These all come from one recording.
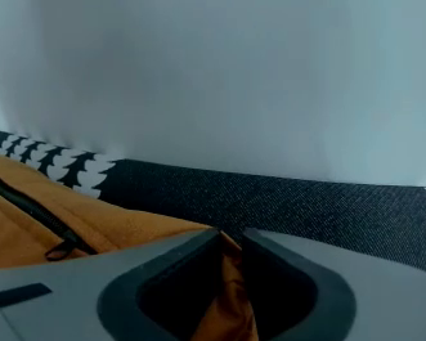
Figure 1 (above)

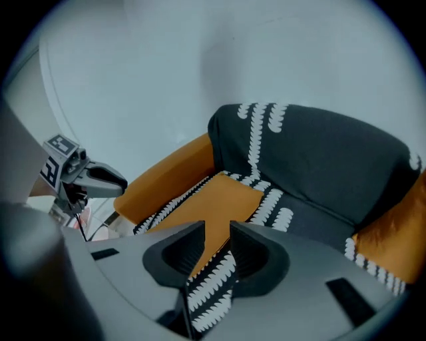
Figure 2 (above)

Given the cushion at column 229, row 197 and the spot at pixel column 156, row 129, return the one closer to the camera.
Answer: the cushion at column 229, row 197
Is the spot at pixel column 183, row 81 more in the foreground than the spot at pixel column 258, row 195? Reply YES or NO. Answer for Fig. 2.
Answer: NO
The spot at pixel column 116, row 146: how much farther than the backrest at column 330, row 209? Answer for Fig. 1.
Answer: 2.4 inches
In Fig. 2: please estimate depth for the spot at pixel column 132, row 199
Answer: 12.8 inches
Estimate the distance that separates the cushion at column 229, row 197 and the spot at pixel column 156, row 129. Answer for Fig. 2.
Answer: 41.2 inches
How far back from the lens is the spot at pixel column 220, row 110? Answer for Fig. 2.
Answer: 16.4 inches
